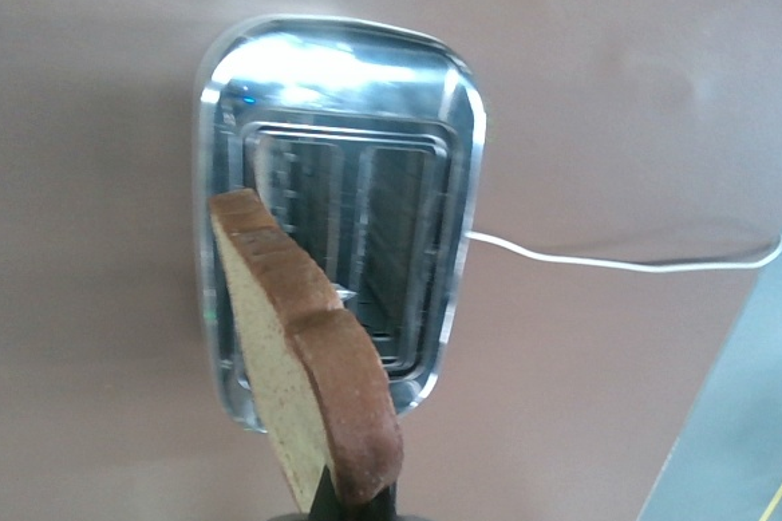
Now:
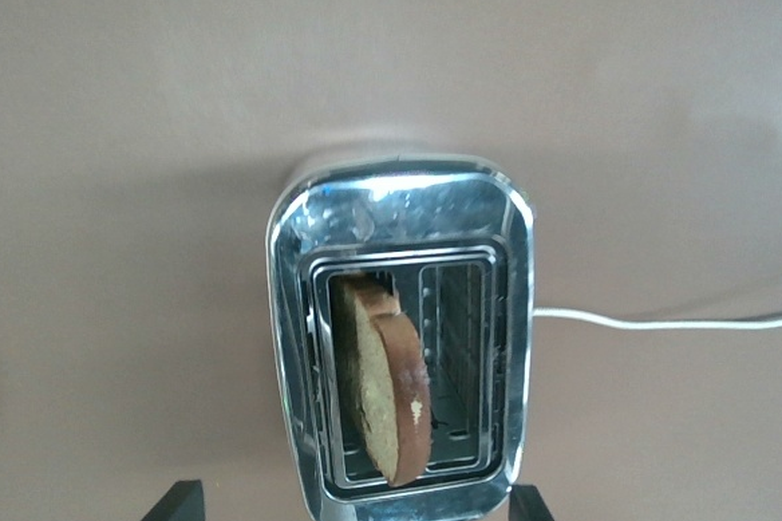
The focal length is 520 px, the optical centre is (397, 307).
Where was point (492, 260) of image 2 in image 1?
[438, 151]
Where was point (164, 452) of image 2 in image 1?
[48, 344]
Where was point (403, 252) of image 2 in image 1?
[350, 128]
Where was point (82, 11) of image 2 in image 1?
out of view
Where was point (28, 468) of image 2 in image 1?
out of view
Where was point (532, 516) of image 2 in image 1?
on the gripper
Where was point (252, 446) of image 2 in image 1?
[152, 345]
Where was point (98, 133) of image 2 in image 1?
out of view
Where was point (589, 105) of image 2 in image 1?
[536, 26]
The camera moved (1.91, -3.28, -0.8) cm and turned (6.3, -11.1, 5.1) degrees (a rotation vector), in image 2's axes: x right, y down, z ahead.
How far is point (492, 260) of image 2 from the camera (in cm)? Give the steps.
In image 1: (438, 151)
Lens distortion: small
With the camera's turn undone = (438, 151) rotated by (-6.3, 11.1, -5.1) degrees = (528, 200)
Disparity in y = 200 - 260 = -60 px
Pixels from centre = 200 - 307 = -107 px
Depth = (focal length * move down - pixels from centre * move ahead) / disparity = (520 * (-3.28) - (-107) * (-0.8)) / (-60) = (-1705.6 - 85.6) / (-60) = -1791.2 / (-60) = 29.9 cm
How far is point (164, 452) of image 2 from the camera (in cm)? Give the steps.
In image 1: (48, 344)
Lens distortion: small
With the camera's turn undone = (48, 344) rotated by (-6.3, 11.1, -5.1) degrees = (181, 420)
Disparity in y = 420 - 452 = -32 px
Pixels from centre = 420 - 307 = 113 px
Depth = (focal length * move down - pixels from centre * move ahead) / disparity = (520 * (-3.28) - 113 * (-0.8)) / (-32) = (-1705.6 - (-90.4)) / (-32) = -1615.2 / (-32) = 50.5 cm
